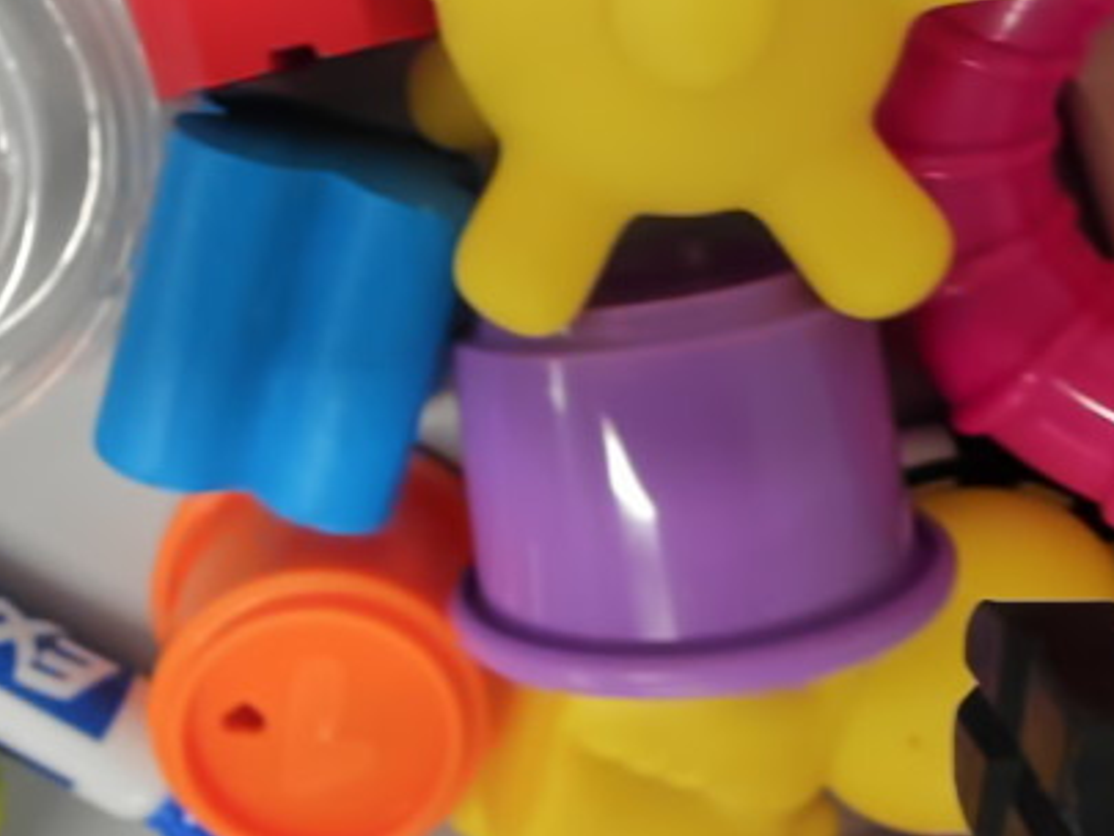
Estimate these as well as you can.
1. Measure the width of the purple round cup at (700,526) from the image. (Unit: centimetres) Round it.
5
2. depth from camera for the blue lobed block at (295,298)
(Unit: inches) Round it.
6
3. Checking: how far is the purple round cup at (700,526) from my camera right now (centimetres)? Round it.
14
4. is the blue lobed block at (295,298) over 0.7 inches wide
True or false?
True
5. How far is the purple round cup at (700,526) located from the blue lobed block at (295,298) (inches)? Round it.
2
